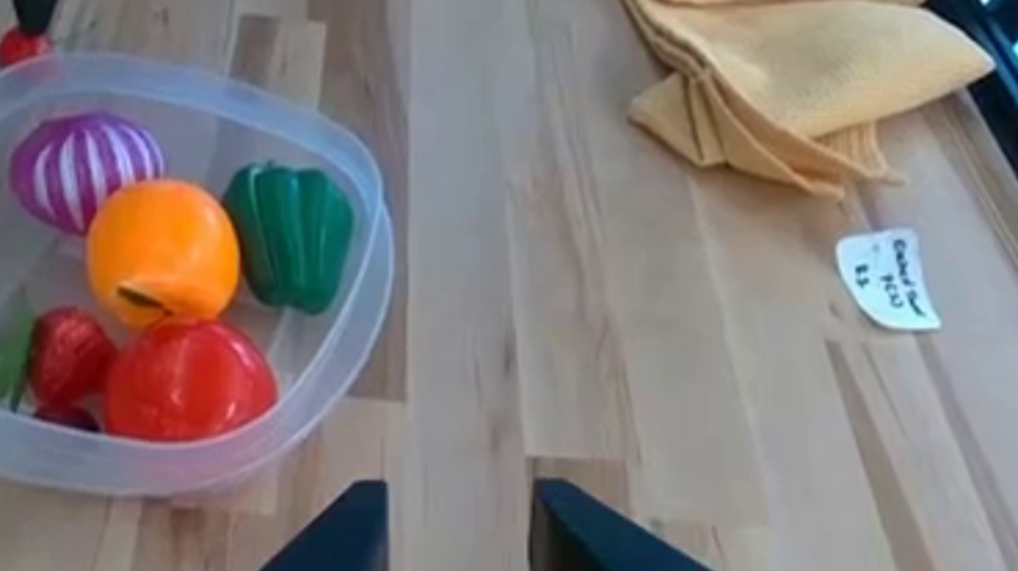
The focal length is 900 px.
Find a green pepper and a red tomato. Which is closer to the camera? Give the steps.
Green pepper: at (288, 205), depth ≈ 32.5 cm
Red tomato: at (194, 384), depth ≈ 27.7 cm
Comparison: 27.7 < 32.5
Closer: red tomato
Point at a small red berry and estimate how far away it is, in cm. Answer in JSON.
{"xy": [17, 48], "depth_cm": 39.7}
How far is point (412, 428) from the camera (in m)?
0.326
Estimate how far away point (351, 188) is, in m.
0.382
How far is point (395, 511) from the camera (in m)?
0.306
